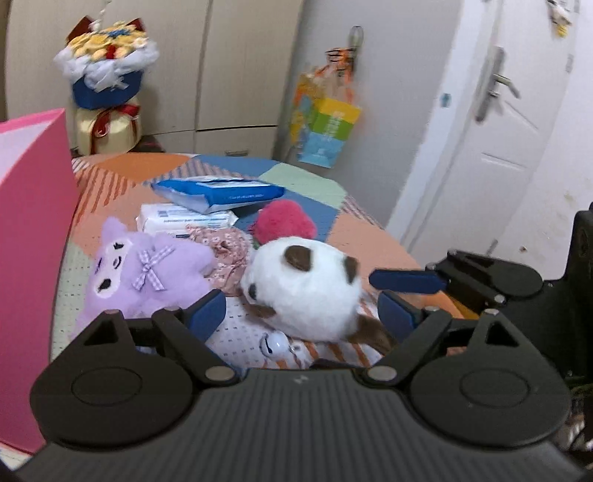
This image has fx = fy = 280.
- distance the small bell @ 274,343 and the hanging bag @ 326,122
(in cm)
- roughly 60.1 centimeters
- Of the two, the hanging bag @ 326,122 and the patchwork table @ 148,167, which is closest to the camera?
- That would be the patchwork table.
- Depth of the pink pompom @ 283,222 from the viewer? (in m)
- Roughly 0.249 meters from the viewpoint.
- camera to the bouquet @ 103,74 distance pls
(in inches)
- It's roughly 15.9 inches from the lens.
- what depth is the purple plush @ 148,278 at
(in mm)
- The camera is 147 millimeters from the purple plush @ 148,278.
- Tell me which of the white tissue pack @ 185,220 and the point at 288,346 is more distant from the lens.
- My answer is the white tissue pack @ 185,220.
